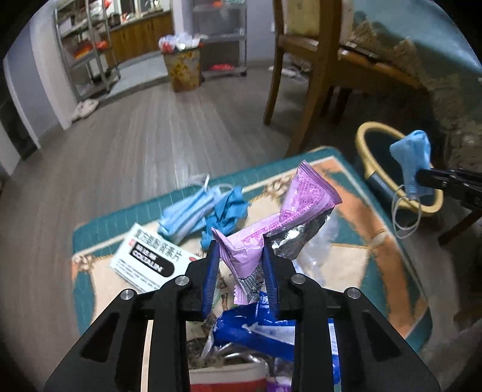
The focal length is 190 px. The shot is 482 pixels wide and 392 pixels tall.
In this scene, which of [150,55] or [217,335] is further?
[150,55]

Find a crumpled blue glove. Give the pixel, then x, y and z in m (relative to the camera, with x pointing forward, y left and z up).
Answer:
(225, 214), at (0.210, 0.018, -0.017)

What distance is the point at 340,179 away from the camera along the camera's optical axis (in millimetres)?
277

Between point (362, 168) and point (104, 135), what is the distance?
114.5cm

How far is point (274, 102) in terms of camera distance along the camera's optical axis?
0.666 m

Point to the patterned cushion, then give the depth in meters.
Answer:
(377,241), 0.217 meters

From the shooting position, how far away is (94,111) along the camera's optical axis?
1.014 meters

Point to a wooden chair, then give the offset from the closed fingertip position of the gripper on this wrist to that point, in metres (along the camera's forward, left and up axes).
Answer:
(326, 60), offset (0.131, -0.169, 0.309)

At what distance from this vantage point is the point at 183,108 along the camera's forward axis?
0.862 m

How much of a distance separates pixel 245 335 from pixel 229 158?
0.571 meters

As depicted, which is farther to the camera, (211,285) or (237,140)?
(237,140)

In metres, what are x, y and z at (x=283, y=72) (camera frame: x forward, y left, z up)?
(1.167, -0.322, 0.975)

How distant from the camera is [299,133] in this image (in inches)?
18.00

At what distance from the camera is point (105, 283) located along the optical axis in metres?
0.183

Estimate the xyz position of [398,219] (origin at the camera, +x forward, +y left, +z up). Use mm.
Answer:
(257, -296, -39)

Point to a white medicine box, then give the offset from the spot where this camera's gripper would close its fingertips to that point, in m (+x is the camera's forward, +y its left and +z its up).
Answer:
[147, 259], offset (0.059, 0.110, -0.036)

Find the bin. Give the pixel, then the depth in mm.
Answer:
(364,141), 298 mm

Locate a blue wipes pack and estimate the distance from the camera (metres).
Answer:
(256, 329), 0.139 metres

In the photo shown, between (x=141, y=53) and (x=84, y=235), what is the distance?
3120 mm

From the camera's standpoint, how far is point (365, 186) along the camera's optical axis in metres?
0.269

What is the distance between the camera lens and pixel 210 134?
71.9 centimetres

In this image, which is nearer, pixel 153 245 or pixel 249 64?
pixel 153 245

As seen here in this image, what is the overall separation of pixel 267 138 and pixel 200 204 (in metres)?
0.565
